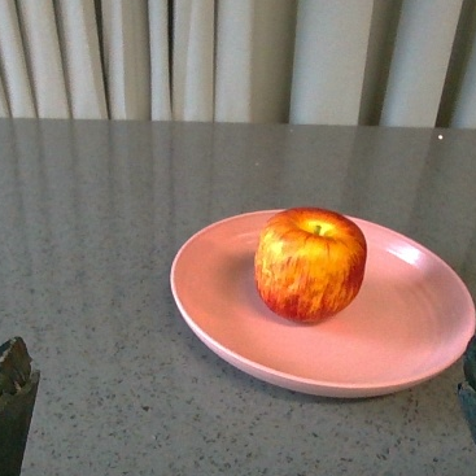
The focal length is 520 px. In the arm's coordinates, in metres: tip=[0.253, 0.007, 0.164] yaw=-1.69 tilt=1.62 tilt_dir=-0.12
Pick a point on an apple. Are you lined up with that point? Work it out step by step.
Apple: at (311, 263)
Going straight down, the gripper lands: below the picture
Offset right in the picture ≈ 0.066 m
Offset up in the picture ≈ 0.182 m
Picture right, in the arm's axes = (cos(yaw), sin(yaw)) = (cos(-1.69), sin(-1.69)) = (-0.119, -0.993)
Picture up, in the arm's axes = (-sin(yaw), cos(yaw)) = (0.993, -0.119)
Move = offset right * picture right + offset up * picture up = 0.066 * (-0.119, -0.993) + 0.182 * (0.993, -0.119) = (0.173, -0.087) m
New position = tip + move = (0.253, 0.007) + (0.173, -0.087) = (0.426, -0.080) m
Distance to move = sqrt(0.173^2 + (-0.087)^2) = 0.194 m
Lined up (within 0.02 m)? 0.194 >= 0.02, so no
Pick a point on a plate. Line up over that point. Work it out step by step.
Plate: at (400, 332)
Going straight down, the gripper lands: below the picture
Offset right in the picture ≈ 0.130 m
Offset up in the picture ≈ 0.185 m
Picture right, in the arm's axes = (cos(yaw), sin(yaw)) = (cos(-1.69), sin(-1.69)) = (-0.119, -0.993)
Picture up, in the arm's axes = (-sin(yaw), cos(yaw)) = (0.993, -0.119)
Move = offset right * picture right + offset up * picture up = 0.130 * (-0.119, -0.993) + 0.185 * (0.993, -0.119) = (0.168, -0.151) m
New position = tip + move = (0.253, 0.007) + (0.168, -0.151) = (0.421, -0.144) m
Distance to move = sqrt(0.168^2 + (-0.151)^2) = 0.226 m
Lined up already (within 0.02 m)? 0.226 >= 0.02, so no
